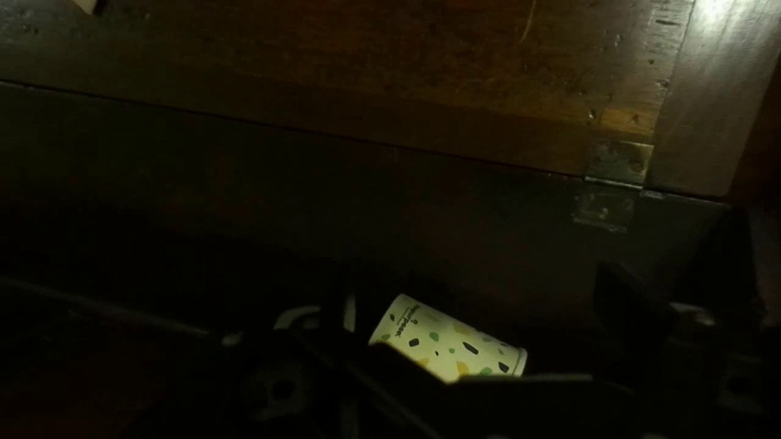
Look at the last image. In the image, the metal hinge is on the right.
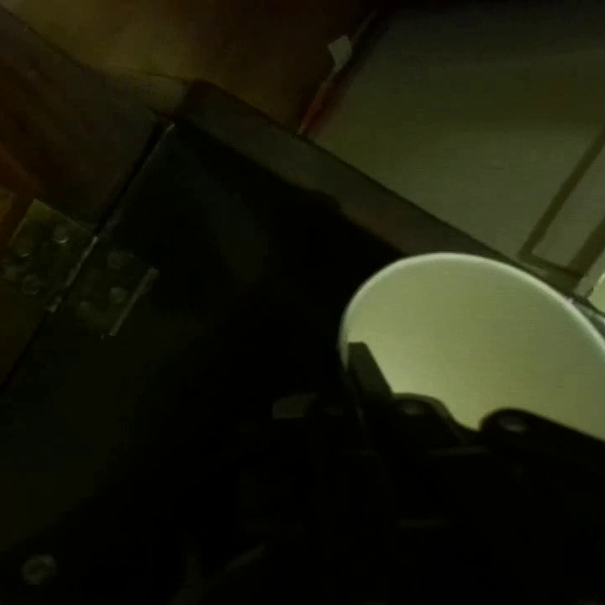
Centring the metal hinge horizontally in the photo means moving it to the right.
